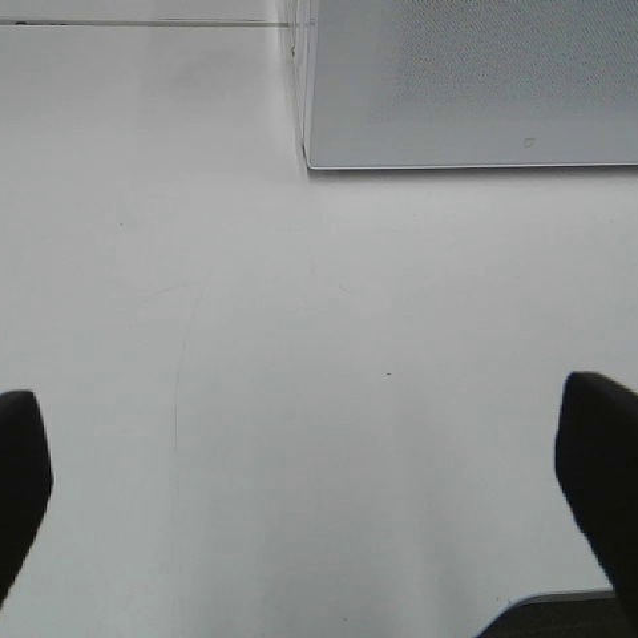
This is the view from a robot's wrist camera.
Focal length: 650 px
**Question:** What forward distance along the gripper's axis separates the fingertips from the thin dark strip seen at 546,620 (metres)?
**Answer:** 0.140 metres.

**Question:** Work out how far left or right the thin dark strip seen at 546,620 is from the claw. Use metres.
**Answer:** From here, 0.119 metres right.

